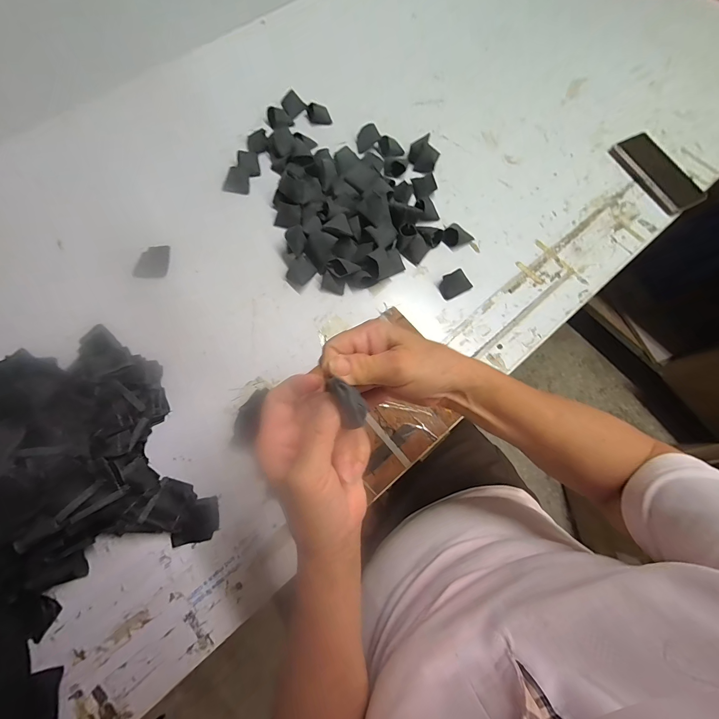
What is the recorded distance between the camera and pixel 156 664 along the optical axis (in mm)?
356

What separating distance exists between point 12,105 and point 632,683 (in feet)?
3.562

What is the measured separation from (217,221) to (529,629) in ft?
2.011

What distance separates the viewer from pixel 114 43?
2.071 ft

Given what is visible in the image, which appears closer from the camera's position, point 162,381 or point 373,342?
point 373,342

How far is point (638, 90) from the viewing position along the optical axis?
619 mm

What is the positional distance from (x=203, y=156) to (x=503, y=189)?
54.4 centimetres

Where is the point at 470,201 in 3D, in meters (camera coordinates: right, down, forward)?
(0.188, -0.266, 0.545)

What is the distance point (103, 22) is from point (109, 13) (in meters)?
0.020

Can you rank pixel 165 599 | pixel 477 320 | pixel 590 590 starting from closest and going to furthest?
pixel 590 590, pixel 165 599, pixel 477 320

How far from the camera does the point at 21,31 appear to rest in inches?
22.54

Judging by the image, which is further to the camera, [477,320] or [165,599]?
[477,320]

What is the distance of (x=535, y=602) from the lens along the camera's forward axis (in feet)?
0.727

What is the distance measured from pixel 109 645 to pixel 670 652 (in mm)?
506

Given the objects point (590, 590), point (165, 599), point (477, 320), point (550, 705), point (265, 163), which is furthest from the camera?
point (265, 163)

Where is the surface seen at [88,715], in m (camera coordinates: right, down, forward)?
(-0.286, 0.375, 0.341)

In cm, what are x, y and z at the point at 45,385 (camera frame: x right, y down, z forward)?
(-35.5, 3.0, 36.6)

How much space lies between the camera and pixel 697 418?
1077 mm

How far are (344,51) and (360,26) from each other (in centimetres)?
7.1

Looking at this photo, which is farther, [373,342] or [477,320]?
[477,320]

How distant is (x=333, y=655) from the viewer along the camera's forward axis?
0.746ft

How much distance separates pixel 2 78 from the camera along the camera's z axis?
1.901ft

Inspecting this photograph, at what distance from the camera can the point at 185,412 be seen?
436 millimetres
